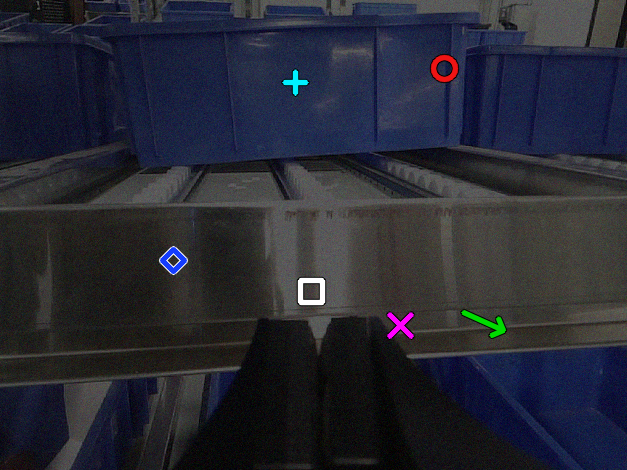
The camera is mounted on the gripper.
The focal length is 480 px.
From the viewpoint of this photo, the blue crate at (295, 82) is 616 mm away.
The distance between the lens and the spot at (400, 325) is 288 mm.
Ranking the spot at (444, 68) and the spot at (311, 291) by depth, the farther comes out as the spot at (444, 68).
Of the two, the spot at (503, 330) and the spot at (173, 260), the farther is the spot at (503, 330).
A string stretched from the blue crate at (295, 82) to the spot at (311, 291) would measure 406 mm.
